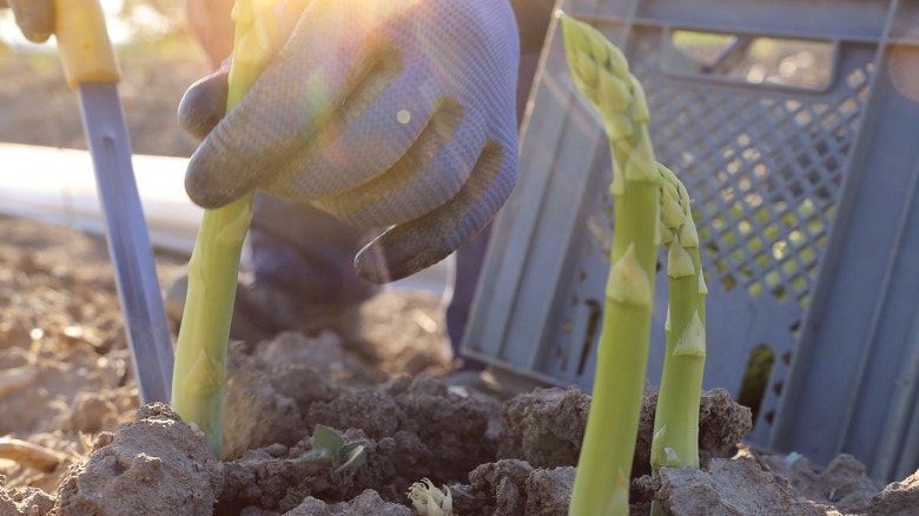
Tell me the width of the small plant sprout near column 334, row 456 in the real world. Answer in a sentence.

A gripper closing on the small plant sprout near column 334, row 456 needs an opening of about 26 millimetres.

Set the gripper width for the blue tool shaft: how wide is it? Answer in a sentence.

To fit around the blue tool shaft, the fingers should spread 20 millimetres.

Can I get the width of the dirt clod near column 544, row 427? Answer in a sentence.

A gripper closing on the dirt clod near column 544, row 427 needs an opening of about 46 millimetres.

